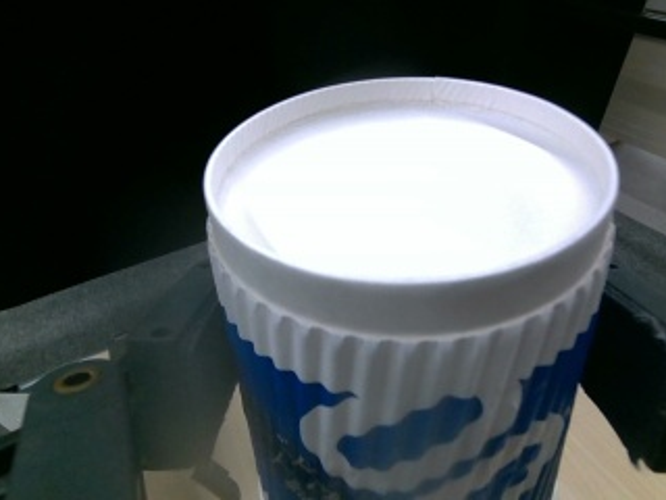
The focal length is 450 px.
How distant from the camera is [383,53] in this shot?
108.5 centimetres

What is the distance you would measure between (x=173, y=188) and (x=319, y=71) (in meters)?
0.47

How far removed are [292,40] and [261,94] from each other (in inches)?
5.67

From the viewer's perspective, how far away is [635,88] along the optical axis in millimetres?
1429

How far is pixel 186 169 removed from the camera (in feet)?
3.81

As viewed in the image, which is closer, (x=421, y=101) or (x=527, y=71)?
(x=421, y=101)

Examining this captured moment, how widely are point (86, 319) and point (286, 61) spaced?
1.08 meters

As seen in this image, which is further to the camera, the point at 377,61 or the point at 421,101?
the point at 377,61

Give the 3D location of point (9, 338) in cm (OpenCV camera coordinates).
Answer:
(-103.5, 28.4, 150.9)

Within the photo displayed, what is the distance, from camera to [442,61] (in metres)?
1.12

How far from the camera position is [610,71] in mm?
1228

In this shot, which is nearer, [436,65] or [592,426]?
[592,426]

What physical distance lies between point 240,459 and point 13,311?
5.068 ft

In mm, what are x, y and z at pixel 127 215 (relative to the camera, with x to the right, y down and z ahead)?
(-531, -90, 1209)

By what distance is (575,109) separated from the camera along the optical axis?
1284 millimetres

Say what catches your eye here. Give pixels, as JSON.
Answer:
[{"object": "topmost cup", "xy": [411, 303]}]

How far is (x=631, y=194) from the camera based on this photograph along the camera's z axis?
1698 mm

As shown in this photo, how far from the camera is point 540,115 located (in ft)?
0.26
